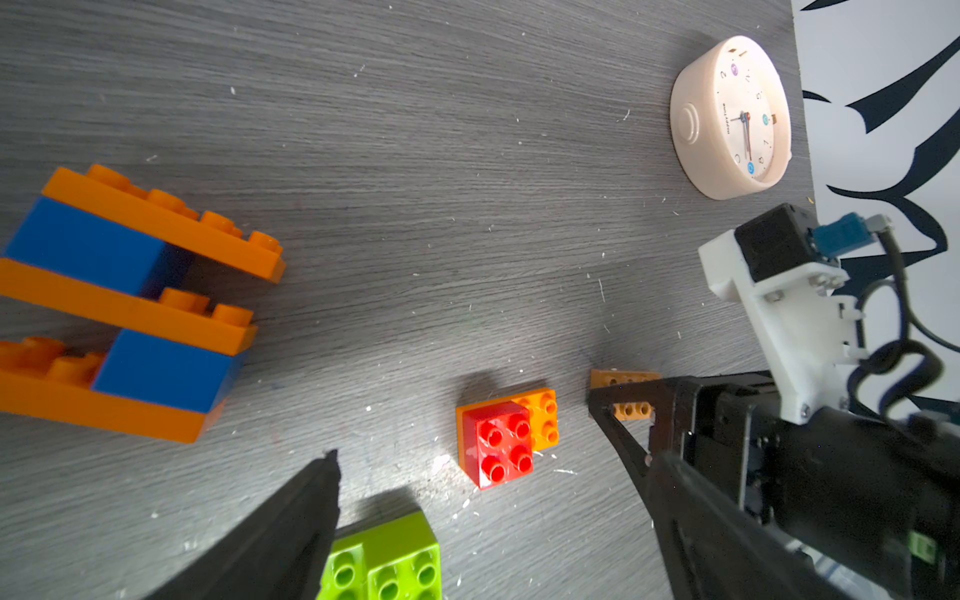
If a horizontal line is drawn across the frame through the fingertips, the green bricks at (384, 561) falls below it.
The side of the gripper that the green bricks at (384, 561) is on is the left.
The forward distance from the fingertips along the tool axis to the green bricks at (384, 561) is 17 mm.
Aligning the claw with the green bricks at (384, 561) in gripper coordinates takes 44 mm to the left and 74 mm down.
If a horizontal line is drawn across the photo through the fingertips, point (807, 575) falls below it.
